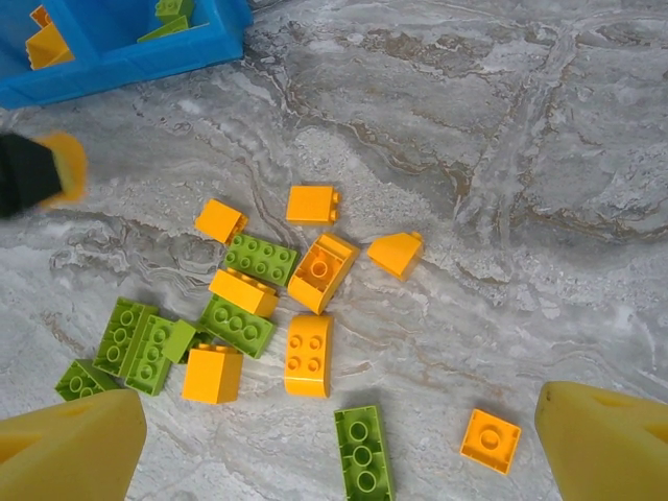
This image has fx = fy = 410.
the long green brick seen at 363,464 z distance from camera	27.7 cm
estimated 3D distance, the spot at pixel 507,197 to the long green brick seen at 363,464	22.6 cm
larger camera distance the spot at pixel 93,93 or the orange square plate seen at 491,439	the spot at pixel 93,93
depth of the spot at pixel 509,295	30.1 cm
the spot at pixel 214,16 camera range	36.3 cm
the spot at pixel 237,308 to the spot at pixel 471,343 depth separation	4.8 cm
